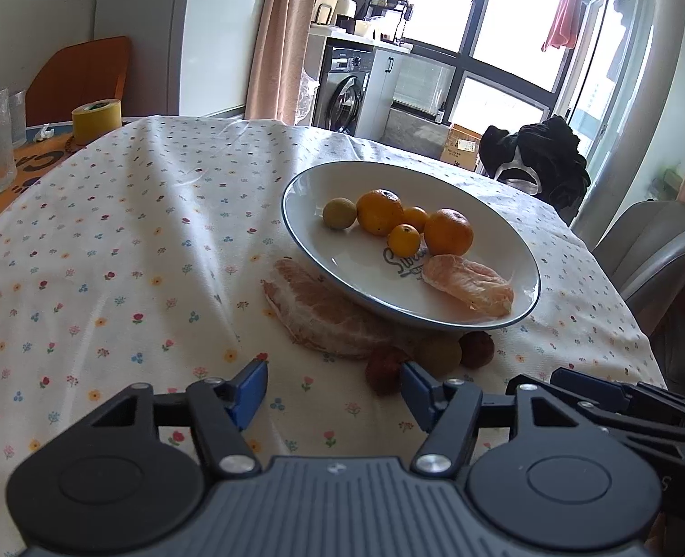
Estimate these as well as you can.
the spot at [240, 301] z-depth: 20 cm.
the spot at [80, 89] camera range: 67 cm.
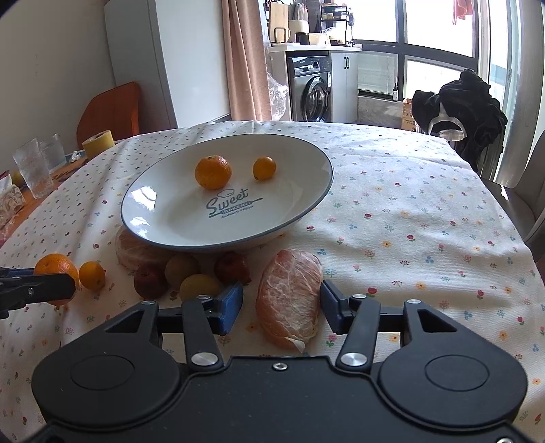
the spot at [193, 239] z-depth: 21 cm.
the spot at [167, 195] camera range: 26 cm.
